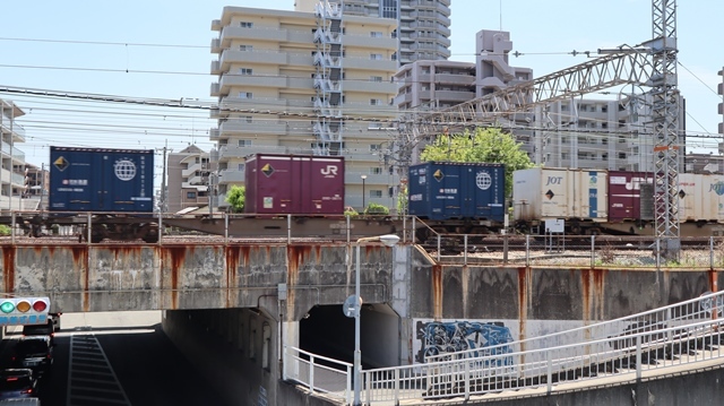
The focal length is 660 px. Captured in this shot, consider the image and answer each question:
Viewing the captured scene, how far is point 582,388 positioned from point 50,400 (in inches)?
866

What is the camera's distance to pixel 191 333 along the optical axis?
37.7 meters

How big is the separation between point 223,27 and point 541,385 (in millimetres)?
68819

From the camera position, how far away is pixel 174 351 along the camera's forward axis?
136ft

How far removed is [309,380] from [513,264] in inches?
343

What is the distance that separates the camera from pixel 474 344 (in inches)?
928

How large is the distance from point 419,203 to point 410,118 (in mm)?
28551

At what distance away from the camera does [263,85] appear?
3017 inches

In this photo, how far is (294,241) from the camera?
80.4 feet

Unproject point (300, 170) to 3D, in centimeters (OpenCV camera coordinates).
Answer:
(-285, -152, 3047)

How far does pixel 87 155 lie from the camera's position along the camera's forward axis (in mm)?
27531

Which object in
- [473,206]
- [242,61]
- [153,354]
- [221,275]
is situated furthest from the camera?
[242,61]

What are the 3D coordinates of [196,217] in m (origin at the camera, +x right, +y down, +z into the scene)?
(-6.80, 0.60, 27.05)

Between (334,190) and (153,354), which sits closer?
(334,190)

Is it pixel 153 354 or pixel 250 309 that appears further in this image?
pixel 153 354

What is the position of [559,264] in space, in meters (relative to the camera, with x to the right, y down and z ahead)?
(7.62, 2.36, 25.45)

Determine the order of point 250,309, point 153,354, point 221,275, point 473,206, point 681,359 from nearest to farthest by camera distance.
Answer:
1. point 681,359
2. point 221,275
3. point 250,309
4. point 473,206
5. point 153,354

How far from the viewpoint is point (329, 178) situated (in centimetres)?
3098

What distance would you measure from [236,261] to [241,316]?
6.90m

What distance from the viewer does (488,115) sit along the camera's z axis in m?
44.0

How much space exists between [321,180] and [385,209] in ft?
125

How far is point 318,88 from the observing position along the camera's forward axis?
7981cm

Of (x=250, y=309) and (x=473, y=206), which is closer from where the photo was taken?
(x=250, y=309)
